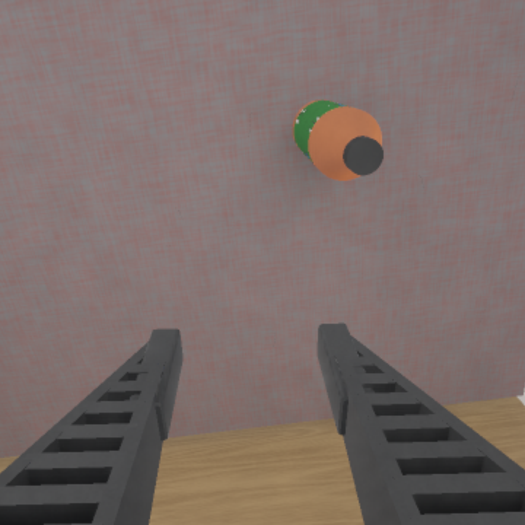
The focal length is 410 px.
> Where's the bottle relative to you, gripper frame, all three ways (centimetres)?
8.3 right, 1.0 up, 27.7 forward
